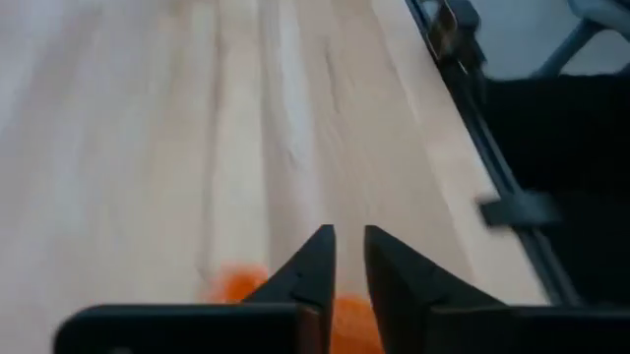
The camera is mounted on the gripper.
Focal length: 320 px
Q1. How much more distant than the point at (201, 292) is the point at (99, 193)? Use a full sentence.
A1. The camera's distance to the point at (99, 193) is greater than its distance to the point at (201, 292) by 3.4 cm.

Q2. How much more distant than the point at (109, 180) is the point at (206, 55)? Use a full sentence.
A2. The camera's distance to the point at (206, 55) is greater than its distance to the point at (109, 180) by 7.7 cm.

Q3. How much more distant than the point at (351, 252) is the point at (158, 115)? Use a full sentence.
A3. The camera's distance to the point at (158, 115) is greater than its distance to the point at (351, 252) by 5.7 cm.

